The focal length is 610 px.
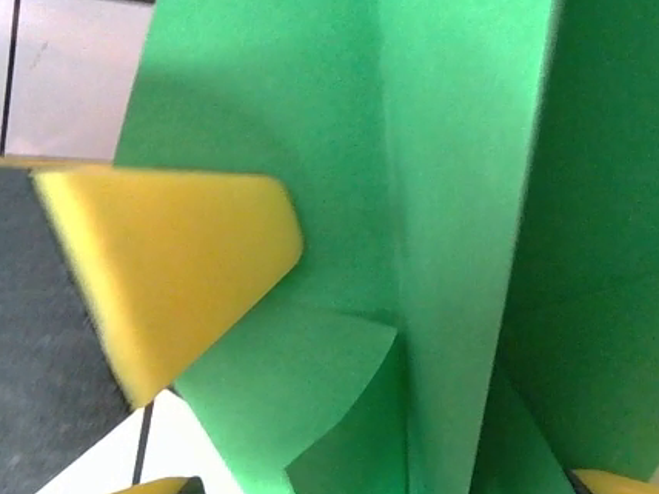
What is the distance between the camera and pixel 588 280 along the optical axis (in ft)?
0.306

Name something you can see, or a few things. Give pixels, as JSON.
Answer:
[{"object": "paper", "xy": [459, 182]}]

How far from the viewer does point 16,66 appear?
0.709 feet

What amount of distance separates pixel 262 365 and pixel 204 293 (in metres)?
0.023

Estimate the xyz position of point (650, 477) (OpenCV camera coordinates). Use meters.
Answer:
(0.052, 0.037, 0.093)

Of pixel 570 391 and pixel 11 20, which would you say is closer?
pixel 570 391

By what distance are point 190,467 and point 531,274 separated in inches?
4.48

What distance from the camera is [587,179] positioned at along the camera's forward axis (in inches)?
3.71

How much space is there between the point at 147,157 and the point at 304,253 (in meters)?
0.031

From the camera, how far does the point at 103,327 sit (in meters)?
0.084

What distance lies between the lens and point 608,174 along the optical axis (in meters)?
0.093

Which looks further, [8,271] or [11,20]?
[11,20]

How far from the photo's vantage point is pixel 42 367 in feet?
0.278

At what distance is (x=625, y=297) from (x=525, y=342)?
1.7 cm

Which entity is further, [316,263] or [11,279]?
[316,263]

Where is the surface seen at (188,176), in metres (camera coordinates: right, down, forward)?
(-0.021, -0.011, 0.094)

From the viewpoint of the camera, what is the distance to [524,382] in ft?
0.313

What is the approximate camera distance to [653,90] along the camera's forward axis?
3.45 inches
